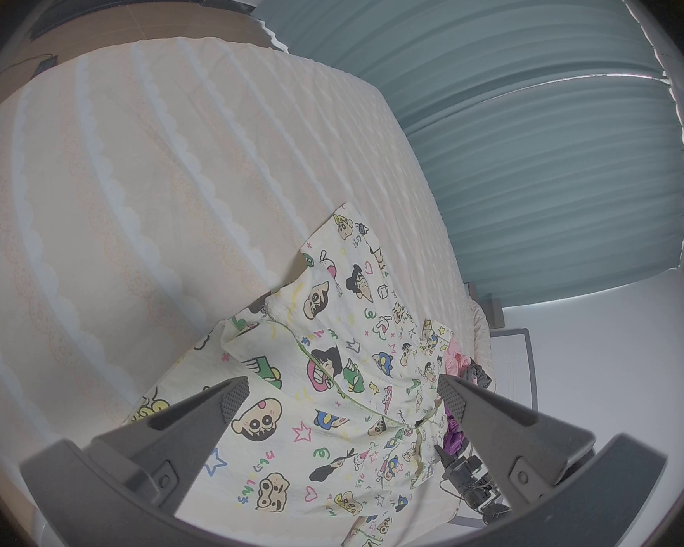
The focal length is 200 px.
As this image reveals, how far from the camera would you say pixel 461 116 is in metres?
0.930

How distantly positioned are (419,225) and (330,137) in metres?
0.433

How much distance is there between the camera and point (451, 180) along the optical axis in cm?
121.9

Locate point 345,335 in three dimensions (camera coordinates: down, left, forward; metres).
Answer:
(0.078, -0.004, 0.248)

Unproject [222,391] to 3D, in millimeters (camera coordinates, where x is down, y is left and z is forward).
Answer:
(49, 50, 69)

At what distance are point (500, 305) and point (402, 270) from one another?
6.140 ft

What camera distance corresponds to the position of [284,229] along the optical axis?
0.223 m

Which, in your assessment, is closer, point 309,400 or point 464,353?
point 309,400

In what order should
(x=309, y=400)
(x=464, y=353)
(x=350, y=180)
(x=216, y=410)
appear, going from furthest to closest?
(x=464, y=353)
(x=350, y=180)
(x=309, y=400)
(x=216, y=410)

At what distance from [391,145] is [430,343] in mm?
670

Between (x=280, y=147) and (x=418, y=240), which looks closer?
(x=280, y=147)

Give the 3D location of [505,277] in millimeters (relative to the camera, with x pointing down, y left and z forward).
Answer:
(24, -1443, 1474)

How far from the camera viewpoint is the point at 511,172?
0.989 meters

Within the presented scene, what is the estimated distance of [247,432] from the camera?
0.438 ft

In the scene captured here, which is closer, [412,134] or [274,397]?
[274,397]

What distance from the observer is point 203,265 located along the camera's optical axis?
148 millimetres

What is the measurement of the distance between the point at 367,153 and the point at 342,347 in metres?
0.453

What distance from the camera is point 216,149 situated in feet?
0.566

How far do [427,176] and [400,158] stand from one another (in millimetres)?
733

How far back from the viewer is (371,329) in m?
0.305

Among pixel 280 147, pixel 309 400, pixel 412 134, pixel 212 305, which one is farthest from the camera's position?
pixel 412 134

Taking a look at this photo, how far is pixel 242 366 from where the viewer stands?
0.149 meters

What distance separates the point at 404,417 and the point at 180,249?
437 mm
